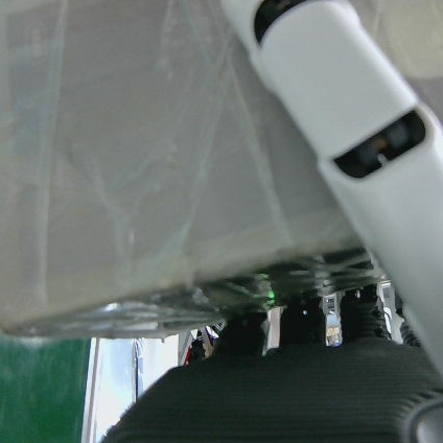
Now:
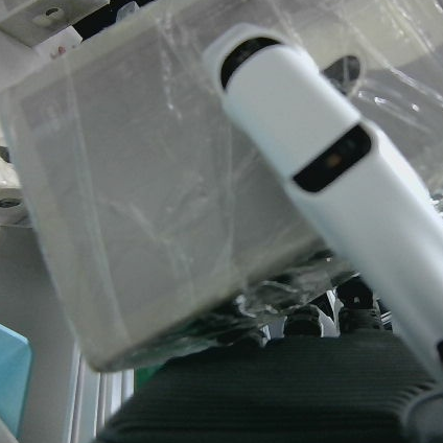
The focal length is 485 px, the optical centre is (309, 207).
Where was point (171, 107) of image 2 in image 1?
moved
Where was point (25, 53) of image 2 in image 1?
out of view
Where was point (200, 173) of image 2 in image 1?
moved
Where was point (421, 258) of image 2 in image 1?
moved
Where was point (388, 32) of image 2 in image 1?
moved
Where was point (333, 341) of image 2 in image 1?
on the gripper
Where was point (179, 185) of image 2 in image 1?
moved
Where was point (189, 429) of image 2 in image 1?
on the gripper
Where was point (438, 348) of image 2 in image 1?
on the gripper
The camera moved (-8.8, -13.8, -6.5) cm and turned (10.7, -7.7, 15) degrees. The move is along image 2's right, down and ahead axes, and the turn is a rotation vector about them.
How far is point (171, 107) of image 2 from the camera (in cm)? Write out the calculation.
Match in image 1: it moved, so can't triangulate
Estimated depth ≈ 10.9 cm
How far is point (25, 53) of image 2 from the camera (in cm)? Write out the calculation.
Match in image 1: out of view, so can't triangulate
Estimated depth ≈ 81.8 cm
